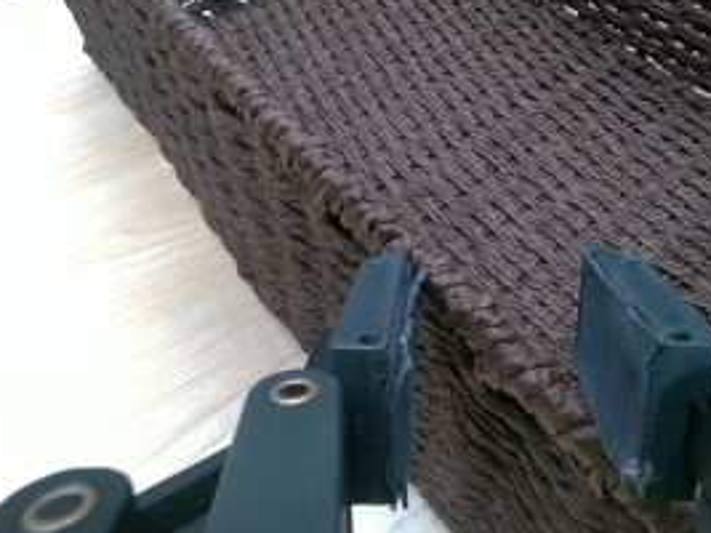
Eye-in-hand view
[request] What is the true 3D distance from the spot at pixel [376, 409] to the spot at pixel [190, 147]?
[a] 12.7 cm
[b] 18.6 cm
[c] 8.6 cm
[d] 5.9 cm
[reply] b
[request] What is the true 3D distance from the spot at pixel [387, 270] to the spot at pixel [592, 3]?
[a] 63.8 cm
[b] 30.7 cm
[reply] b
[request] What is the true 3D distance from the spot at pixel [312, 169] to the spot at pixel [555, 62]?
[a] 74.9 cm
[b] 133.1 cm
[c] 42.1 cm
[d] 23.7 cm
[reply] d
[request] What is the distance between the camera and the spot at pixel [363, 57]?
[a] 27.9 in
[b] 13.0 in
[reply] b
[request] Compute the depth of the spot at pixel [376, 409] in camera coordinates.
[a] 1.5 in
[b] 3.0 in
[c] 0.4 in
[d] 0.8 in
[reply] b
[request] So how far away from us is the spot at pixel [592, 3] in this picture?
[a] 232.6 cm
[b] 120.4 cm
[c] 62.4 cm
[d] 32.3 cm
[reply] d
